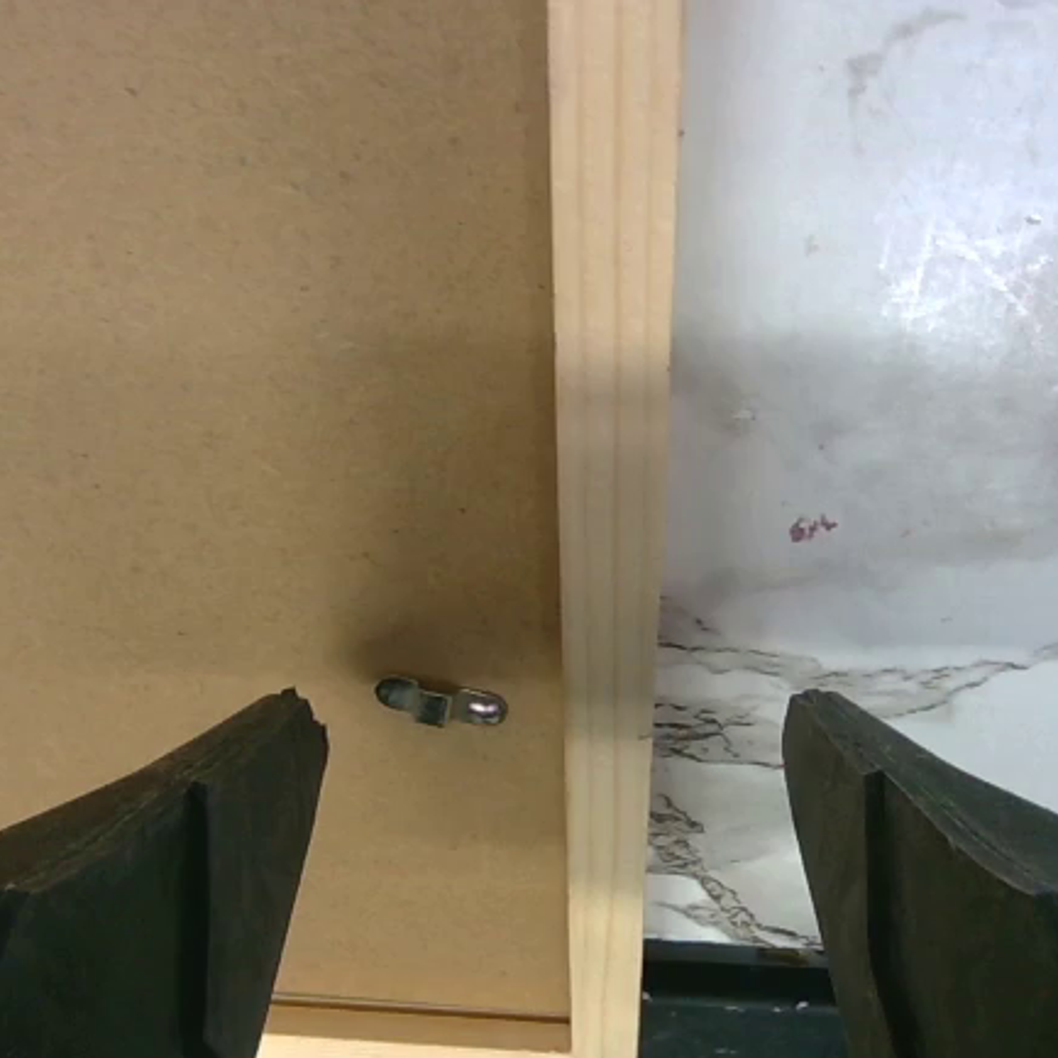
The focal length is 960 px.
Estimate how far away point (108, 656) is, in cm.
16.8
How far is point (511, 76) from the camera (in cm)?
11.5
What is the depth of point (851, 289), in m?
0.134
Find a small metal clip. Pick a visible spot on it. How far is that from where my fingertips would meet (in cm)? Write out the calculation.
Where the fingertips would meet: pixel (551, 718), depth ≈ 14.9 cm
Small metal clip: pixel (472, 707), depth ≈ 16.7 cm
Ahead = object depth - fingertip depth = 16.7 - 14.9 = 1.8 cm
Right of the fingertips ≈ -1.4 cm
Down from the fingertips ≈ 0.0 cm
Straight-line distance = √(ahead² + right² + down²) = √(1.8² + (-1.4)² + 0.0²) = 2.3 cm
